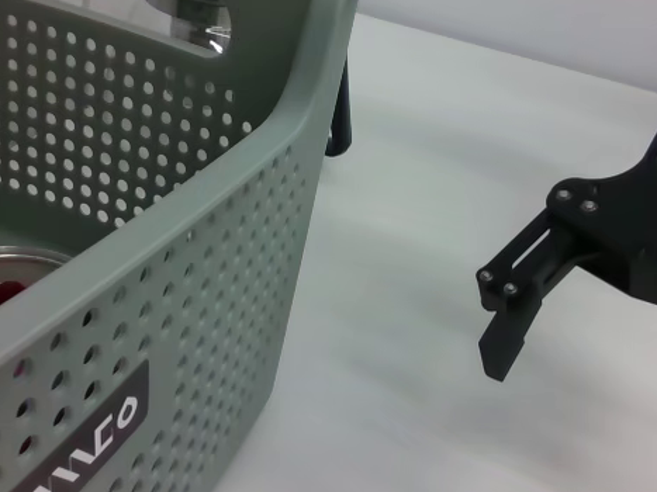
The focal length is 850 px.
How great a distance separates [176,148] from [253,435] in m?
0.125

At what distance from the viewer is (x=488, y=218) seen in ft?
1.745

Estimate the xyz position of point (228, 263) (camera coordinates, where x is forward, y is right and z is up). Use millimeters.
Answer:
(239, -28, -5)

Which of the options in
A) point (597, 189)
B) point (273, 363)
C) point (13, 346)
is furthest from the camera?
point (273, 363)

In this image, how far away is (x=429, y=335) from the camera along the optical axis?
422 mm

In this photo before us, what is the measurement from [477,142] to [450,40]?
22.0cm

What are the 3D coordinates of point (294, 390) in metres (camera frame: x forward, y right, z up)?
(0.371, -0.015, -0.063)

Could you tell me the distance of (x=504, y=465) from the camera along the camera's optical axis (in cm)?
35.7

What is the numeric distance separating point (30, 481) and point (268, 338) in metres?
0.144

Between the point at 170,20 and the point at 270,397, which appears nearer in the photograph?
the point at 270,397

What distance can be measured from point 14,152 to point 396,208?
22.9cm

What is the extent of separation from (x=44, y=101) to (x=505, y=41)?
54.3 cm

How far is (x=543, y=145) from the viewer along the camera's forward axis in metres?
0.639

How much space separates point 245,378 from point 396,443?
0.088 metres

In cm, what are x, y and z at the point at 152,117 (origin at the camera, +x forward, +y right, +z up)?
(36.0, -7.5, 5.5)

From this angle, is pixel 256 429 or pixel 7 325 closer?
pixel 7 325

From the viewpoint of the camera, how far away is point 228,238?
0.233m

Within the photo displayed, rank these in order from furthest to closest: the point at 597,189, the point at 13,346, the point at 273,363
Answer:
the point at 273,363, the point at 597,189, the point at 13,346

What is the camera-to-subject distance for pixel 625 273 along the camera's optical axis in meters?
0.276

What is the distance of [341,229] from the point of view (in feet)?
1.610

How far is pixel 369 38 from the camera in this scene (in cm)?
77.8

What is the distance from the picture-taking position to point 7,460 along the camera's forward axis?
166mm

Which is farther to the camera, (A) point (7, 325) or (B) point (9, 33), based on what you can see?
(B) point (9, 33)
